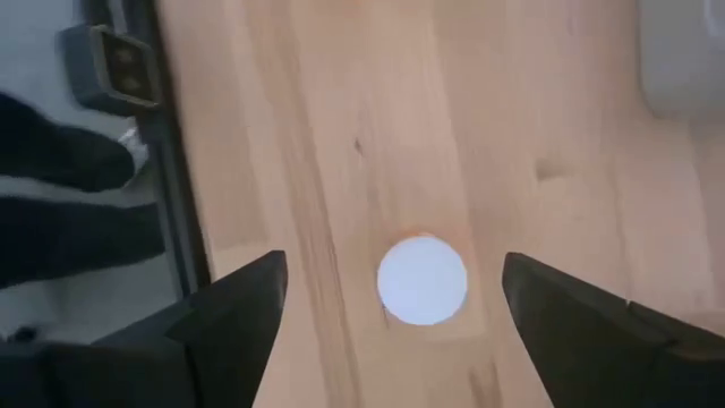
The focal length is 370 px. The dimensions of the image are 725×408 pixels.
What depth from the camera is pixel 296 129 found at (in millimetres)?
250

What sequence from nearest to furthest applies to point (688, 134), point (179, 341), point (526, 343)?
point (179, 341) → point (526, 343) → point (688, 134)

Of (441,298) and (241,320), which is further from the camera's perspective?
(441,298)

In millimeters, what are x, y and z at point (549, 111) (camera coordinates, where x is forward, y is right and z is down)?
(228, 117, -58)

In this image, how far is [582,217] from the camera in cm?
22.7

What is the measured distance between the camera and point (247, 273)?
0.270 feet

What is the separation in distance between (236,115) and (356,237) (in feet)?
0.391

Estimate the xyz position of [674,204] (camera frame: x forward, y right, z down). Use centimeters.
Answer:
(22.2, 19.1, 0.0)

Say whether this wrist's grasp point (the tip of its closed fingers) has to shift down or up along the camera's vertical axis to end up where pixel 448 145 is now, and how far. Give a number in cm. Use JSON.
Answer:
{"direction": "up", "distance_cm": 5.6}

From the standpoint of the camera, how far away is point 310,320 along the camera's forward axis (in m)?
0.251

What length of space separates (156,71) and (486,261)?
10.09 inches

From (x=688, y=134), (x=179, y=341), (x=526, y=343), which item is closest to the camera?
(x=179, y=341)

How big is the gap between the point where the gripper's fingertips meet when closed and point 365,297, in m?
0.144

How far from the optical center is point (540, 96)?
0.229 m

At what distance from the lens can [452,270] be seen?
0.565ft

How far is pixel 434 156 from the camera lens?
23.8 cm

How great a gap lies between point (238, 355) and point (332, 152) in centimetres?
18.8

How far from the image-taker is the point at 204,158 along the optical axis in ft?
0.854

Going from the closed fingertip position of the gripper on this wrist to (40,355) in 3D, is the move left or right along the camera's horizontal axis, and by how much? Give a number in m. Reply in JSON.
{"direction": "left", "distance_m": 0.042}

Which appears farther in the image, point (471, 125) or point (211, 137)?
point (211, 137)

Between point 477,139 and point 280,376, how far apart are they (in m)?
0.209

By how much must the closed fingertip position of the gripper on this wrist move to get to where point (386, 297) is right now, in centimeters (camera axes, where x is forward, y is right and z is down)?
(6.9, 0.2, 2.7)

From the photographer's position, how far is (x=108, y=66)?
0.224 m

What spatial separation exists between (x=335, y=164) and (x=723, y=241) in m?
0.241

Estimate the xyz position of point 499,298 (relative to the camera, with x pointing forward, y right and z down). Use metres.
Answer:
(0.234, 0.088, 0.061)

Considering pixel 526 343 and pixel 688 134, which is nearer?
pixel 526 343

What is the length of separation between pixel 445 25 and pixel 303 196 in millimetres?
145
